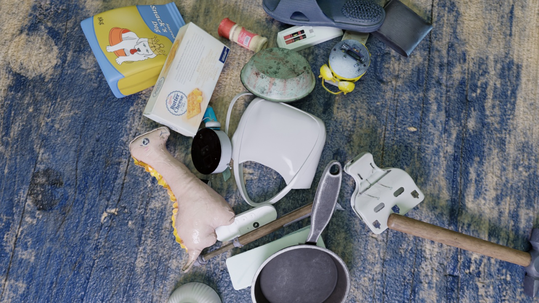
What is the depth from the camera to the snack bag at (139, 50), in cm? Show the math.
Opposite edges: (97, 61), (184, 21)
True size across the view: about 20.7 cm
Size in the image = sqrt((184 - 97)^2 + (61 - 21)^2) = 96 px
Focal length: about 390 px
Depth = focal length * true size / size in the image = 390 * 20.7 / 96 = 84.1 cm
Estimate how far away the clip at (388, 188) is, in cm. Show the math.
Opposite edges: (356, 156), (403, 215)
True size across the view: about 15.1 cm
Size in the image = sqrt((403 - 356)^2 + (215 - 156)^2) = 75 px
Depth = focal length * true size / size in the image = 390 * 15.1 / 75 = 78.5 cm
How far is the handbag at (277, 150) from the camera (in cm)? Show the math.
Opposite edges: (259, 97), (259, 206)
True size across the view: about 22.5 cm
Size in the image = 206 - 97 = 109 px
Depth = focal length * true size / size in the image = 390 * 22.5 / 109 = 80.5 cm
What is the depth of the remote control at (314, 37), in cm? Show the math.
Opposite edges: (279, 47), (336, 28)
True size across the view: about 13.3 cm
Size in the image = sqrt((336 - 279)^2 + (47 - 28)^2) = 60 px
Depth = focal length * true size / size in the image = 390 * 13.3 / 60 = 86.5 cm
